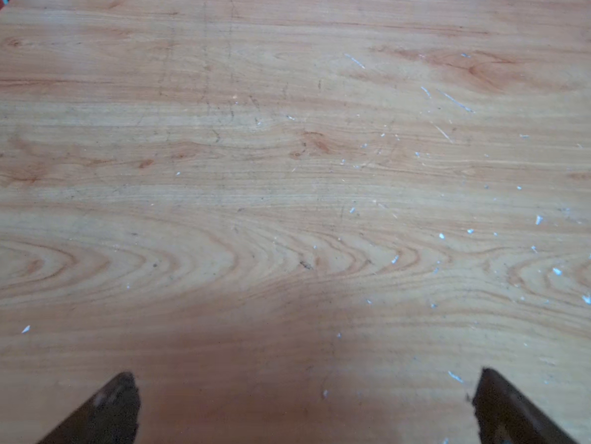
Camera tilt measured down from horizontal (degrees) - 58 degrees
